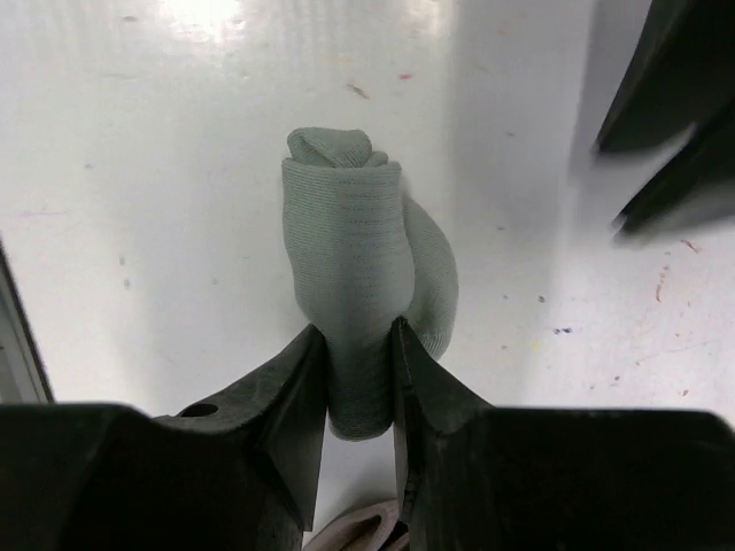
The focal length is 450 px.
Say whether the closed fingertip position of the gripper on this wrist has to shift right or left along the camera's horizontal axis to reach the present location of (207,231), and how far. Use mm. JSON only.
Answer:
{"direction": "left", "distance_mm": 47}

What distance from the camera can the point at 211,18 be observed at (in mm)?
119

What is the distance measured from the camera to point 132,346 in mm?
149

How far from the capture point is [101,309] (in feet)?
0.47

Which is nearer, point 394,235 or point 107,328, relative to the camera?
point 394,235

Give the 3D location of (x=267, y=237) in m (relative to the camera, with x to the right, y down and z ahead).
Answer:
(-0.034, -0.011, 0.141)

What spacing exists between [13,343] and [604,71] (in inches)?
8.03

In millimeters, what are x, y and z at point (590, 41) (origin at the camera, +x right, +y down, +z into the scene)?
(62, -67, 130)

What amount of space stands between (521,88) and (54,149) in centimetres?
13.6

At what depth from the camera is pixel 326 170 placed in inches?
4.62

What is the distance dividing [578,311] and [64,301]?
0.564 feet

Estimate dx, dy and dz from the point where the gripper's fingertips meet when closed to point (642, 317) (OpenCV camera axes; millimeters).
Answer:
(103, -2, 15)

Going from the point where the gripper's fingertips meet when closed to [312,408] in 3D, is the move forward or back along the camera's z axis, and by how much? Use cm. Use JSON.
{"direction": "back", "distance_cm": 3.9}

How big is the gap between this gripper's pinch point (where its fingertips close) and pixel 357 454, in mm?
57

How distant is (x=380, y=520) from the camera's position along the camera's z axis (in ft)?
0.56

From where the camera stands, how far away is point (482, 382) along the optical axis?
0.549 feet

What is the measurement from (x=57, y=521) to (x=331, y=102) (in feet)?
0.39

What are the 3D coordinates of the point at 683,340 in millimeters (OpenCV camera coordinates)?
(116, 25, 169)

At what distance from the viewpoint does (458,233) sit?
14.6cm

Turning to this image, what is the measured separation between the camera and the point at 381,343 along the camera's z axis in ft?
0.42

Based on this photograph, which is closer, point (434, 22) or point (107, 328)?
point (434, 22)

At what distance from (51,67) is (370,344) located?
0.373 feet

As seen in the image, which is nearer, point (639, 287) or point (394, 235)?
point (394, 235)

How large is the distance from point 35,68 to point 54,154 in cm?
2.2

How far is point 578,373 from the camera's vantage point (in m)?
0.17
